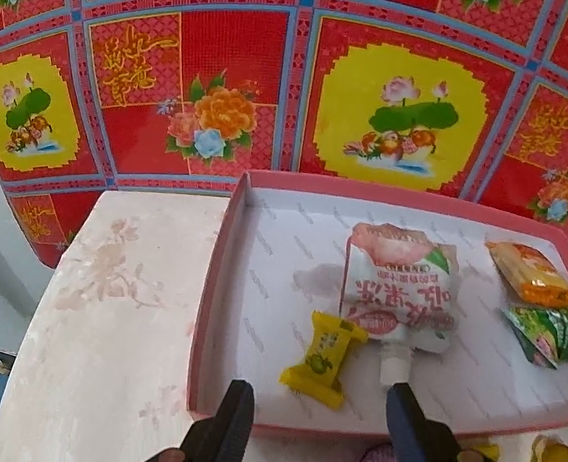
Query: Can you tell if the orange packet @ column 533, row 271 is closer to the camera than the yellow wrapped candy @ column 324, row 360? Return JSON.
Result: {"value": false}
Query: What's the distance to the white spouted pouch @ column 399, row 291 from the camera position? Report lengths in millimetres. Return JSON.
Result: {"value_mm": 185}
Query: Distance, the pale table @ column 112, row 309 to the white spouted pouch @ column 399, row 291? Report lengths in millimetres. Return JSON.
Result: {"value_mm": 170}
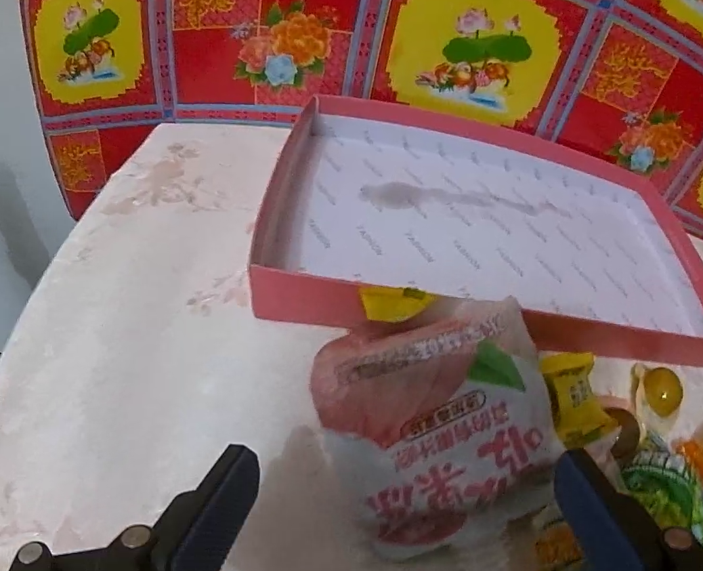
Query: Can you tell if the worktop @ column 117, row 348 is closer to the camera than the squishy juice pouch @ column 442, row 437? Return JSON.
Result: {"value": false}
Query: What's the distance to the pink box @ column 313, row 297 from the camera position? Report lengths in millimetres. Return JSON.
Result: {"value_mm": 166}
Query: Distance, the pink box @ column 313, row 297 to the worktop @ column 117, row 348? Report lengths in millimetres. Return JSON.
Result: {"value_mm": 90}
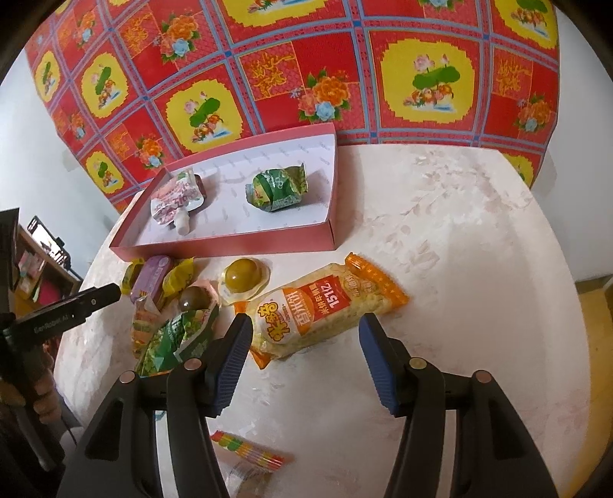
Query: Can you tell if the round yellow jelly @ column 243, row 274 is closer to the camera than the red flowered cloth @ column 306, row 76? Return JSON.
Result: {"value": true}
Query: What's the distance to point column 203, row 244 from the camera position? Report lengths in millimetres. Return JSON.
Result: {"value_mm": 187}
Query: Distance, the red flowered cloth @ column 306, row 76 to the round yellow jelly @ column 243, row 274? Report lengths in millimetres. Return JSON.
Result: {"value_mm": 226}
